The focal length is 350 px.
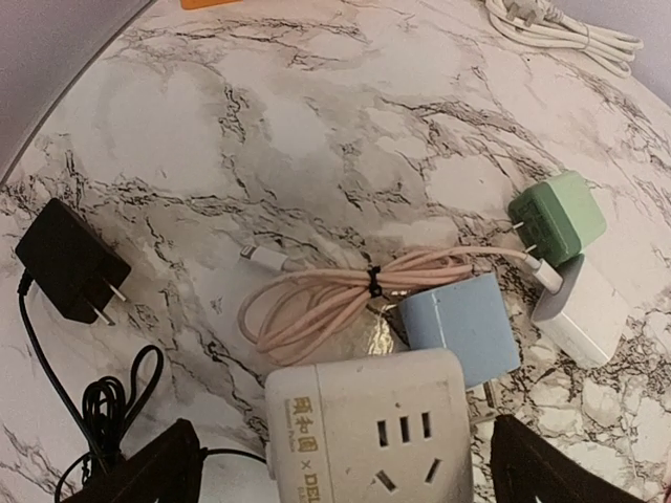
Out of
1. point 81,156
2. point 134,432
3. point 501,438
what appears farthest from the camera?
point 81,156

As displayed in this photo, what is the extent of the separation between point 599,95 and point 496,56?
0.106 metres

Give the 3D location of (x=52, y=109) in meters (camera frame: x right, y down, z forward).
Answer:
(-0.194, -0.100, 0.168)

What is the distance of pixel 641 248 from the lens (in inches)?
7.35

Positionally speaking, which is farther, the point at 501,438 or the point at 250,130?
the point at 250,130

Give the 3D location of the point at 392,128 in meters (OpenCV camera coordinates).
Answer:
(0.028, -0.072, 0.185)

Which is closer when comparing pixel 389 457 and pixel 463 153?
pixel 389 457

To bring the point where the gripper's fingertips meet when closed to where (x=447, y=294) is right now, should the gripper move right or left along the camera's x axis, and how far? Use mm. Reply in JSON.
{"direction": "right", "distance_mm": 40}

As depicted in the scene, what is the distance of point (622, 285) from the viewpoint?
0.176m

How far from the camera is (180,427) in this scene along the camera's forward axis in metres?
0.085

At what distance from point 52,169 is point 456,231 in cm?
23.2

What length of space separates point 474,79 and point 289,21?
0.131m

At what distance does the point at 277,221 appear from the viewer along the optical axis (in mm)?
162

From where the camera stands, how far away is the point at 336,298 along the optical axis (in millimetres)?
129

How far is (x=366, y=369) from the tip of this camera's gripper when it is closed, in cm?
2.3

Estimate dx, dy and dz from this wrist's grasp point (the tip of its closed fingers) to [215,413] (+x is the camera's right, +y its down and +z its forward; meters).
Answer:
(-0.055, 0.013, 0.042)

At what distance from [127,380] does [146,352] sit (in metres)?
0.019

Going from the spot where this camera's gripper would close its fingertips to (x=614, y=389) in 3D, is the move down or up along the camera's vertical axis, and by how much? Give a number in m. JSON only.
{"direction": "down", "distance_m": 0.024}

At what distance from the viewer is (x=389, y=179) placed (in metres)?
0.175

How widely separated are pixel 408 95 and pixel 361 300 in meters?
0.131

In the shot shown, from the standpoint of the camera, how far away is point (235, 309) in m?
0.149

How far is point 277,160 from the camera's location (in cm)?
17.1

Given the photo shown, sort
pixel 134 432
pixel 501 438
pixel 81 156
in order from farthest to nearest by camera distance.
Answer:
pixel 81 156
pixel 134 432
pixel 501 438

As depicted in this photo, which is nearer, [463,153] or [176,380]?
[176,380]

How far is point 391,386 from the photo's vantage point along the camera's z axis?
92 mm

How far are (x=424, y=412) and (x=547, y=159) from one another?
0.183 meters

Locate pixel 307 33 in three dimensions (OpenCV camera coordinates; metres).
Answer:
(-0.023, -0.149, 0.202)
